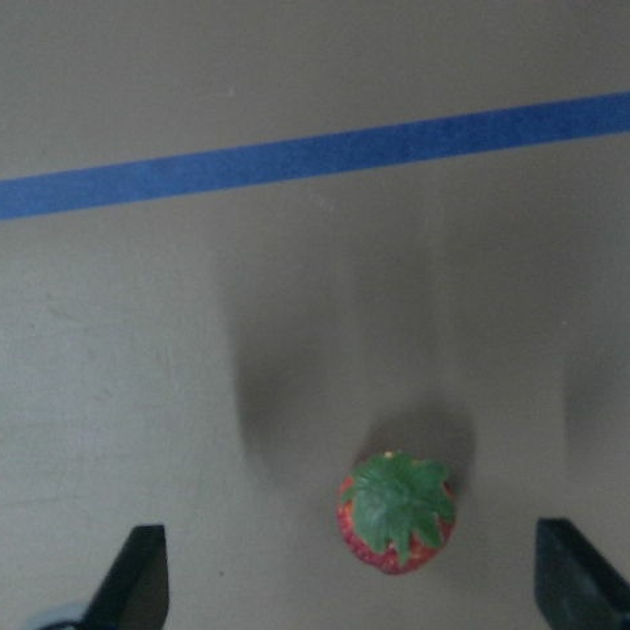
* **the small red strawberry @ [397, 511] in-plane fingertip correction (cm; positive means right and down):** 1.2, -0.8
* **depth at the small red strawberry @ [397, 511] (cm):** 15.6
